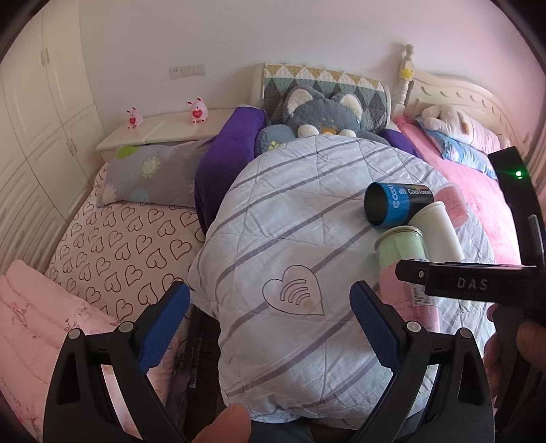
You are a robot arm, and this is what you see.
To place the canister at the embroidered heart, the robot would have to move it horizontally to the left in the image.
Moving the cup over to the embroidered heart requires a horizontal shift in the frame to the left.
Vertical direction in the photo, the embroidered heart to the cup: up.
